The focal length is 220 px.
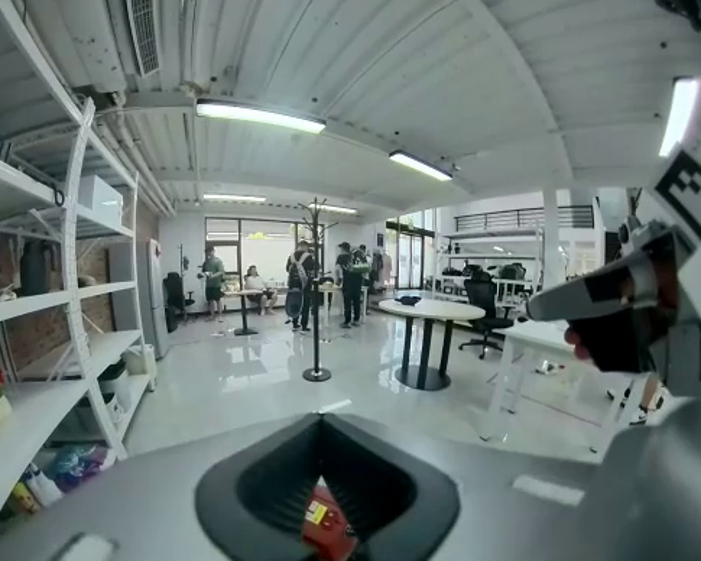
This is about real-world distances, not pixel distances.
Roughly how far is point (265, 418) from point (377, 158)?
3.744 meters

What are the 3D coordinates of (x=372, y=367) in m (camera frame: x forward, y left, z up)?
(2.284, -0.254, -0.953)

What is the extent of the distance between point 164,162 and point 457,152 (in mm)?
4488

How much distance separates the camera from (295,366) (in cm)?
223.0

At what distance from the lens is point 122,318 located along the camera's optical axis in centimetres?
174.7

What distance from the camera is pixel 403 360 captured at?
7.271 ft

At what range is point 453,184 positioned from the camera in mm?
3847

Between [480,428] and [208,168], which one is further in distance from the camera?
[208,168]

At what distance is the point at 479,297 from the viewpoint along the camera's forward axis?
302.0 centimetres

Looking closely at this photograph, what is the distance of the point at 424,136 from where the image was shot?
2.723m

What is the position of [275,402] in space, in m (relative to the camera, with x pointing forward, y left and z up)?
(1.497, 0.587, -0.968)

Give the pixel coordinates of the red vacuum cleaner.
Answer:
(324, 521)

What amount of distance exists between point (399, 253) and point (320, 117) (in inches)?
151.33

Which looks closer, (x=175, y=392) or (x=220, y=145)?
(x=175, y=392)

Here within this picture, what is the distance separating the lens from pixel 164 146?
7.347 feet

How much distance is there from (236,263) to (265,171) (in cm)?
257.5

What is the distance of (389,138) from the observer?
280.1 centimetres

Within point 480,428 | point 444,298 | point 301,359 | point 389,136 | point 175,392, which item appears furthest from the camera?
point 444,298
